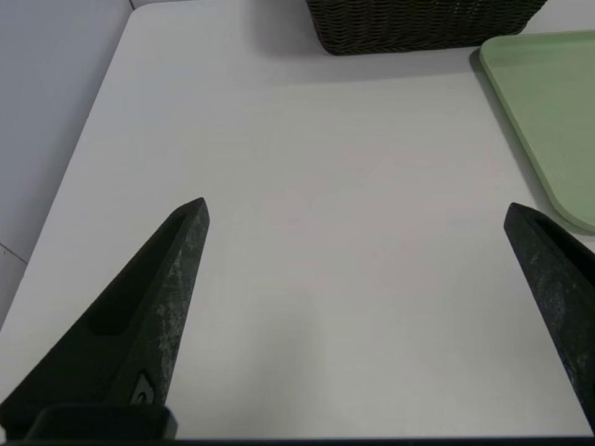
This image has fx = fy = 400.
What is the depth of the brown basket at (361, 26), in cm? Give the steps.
True size ≈ 23.5 cm
Edges: (315, 27), (524, 27)
Size in pixels = 524 - 315 = 209 px
Depth = focal length * true size / size in pixels = 400 * 23.5 / 209 = 45.0 cm
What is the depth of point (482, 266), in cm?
29.8
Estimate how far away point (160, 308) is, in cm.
8.4
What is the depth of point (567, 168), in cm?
34.5
